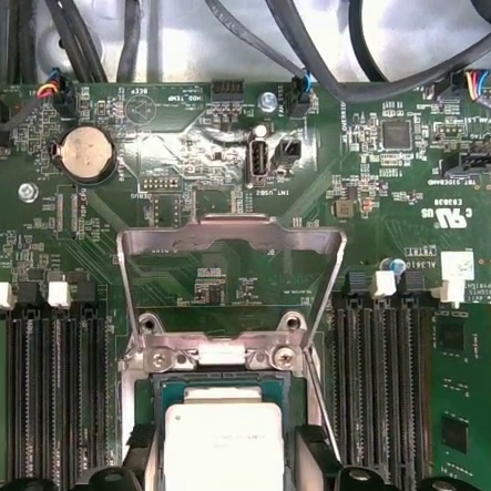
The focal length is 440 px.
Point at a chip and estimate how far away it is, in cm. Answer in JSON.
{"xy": [395, 130], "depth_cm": 17.5}
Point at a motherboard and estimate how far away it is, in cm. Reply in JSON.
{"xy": [437, 337], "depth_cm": 15.9}
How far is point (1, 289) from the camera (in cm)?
15.2
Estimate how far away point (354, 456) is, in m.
0.17
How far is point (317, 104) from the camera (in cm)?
17.6
